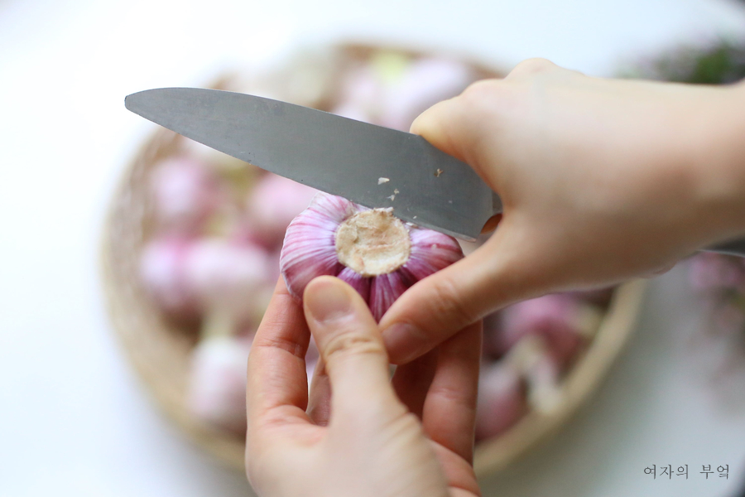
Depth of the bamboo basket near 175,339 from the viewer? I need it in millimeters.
The camera is 333 millimeters from the bamboo basket near 175,339.
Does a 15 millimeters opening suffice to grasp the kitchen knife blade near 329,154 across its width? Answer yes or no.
no
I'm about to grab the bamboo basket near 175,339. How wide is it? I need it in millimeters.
I'd say 252 millimeters.
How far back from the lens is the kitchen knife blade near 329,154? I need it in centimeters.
I'd say 22.2 centimeters.
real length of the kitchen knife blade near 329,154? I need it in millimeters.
I make the kitchen knife blade near 329,154 about 132 millimeters.
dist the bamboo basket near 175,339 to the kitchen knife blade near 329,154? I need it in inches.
About 6.3 inches apart.
